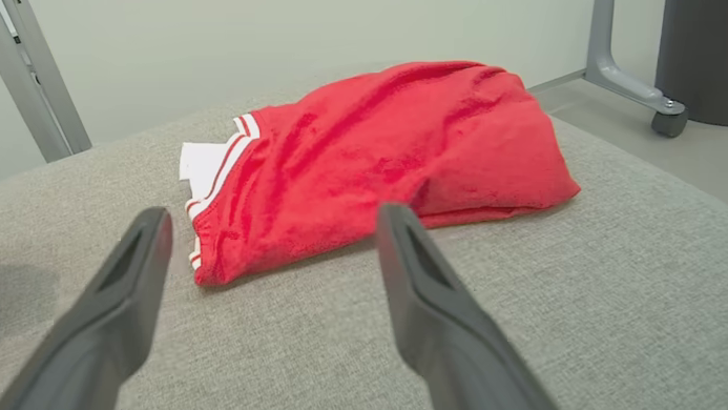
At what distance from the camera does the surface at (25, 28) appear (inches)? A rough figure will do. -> 24
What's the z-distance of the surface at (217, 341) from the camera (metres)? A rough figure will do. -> 0.26
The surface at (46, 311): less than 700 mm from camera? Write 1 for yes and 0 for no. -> 1
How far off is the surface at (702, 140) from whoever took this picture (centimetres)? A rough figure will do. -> 109
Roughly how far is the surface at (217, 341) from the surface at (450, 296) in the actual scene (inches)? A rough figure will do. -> 8
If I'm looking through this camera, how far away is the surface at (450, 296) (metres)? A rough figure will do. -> 0.09
